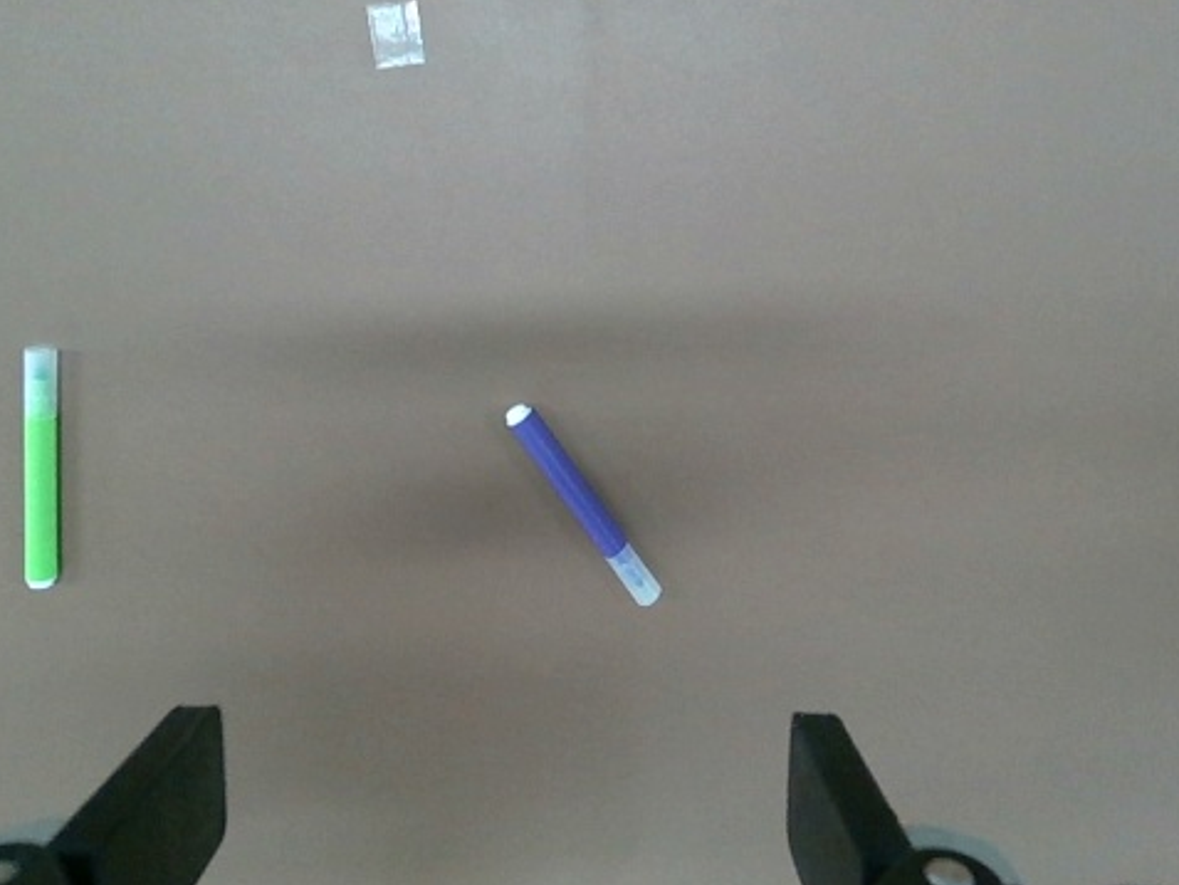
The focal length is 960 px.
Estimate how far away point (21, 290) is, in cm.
49.2
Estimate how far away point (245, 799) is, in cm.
56.1
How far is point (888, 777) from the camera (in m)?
0.567
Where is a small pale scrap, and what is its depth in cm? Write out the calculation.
Position in the image: (396, 35)
Edges: (392, 3), (400, 67)
Span in the image = √((400 − 392)² + (67 − 3)²) = 64 px
True span ≈ 3.1 cm
Depth = focal length × true span / span in the image = 960 × 3.1 / 64 = 46.5 cm
